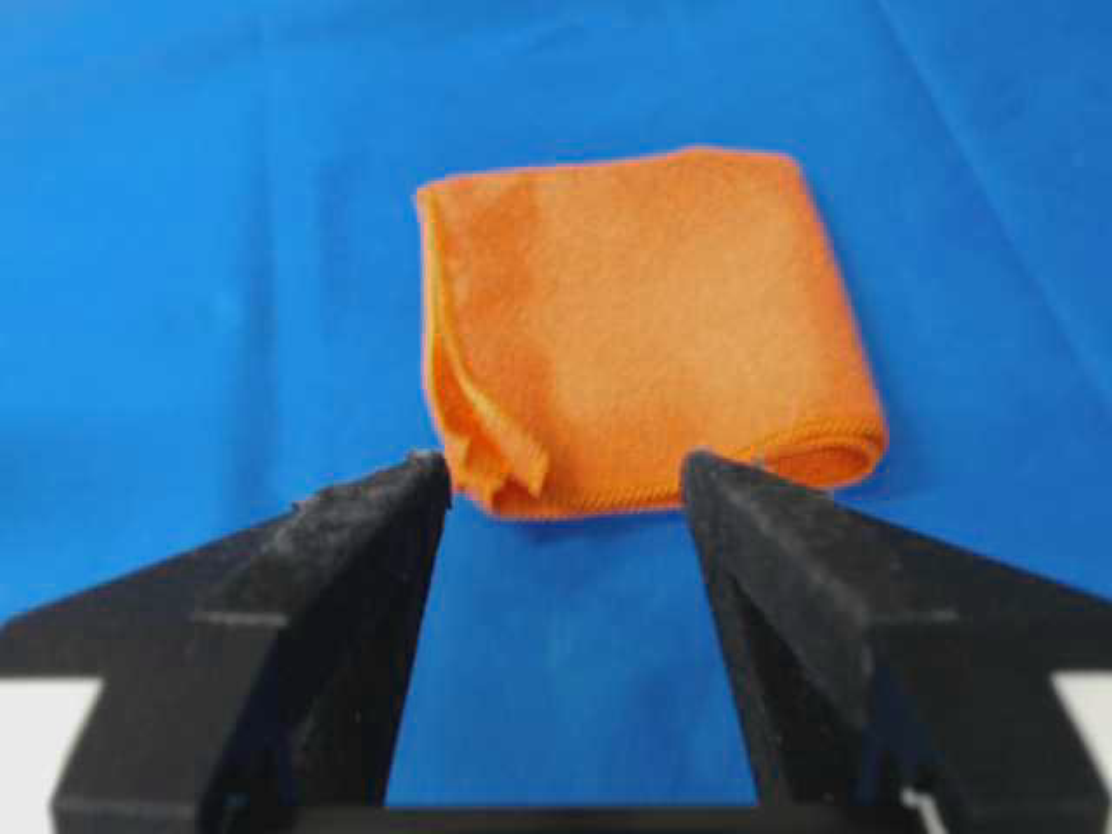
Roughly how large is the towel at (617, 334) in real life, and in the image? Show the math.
True span ~ 14.4 cm
Edge pixels: (424, 357), (849, 307)
Span in the image = sqrt((849 - 424)**2 + (357 - 307)**2) = 428 px
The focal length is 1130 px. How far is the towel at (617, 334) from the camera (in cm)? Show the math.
Distance from the camera = focal length * true span / span in the image = 1130 * 14.4 / 428 = 38.0 cm
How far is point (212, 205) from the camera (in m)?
0.46
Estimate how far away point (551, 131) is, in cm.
46.6
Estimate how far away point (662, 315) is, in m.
0.39
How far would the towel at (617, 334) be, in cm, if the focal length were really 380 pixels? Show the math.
Distance from the camera = focal length * true span / span in the image = 380 * 14.4 / 428 = 12.8 cm
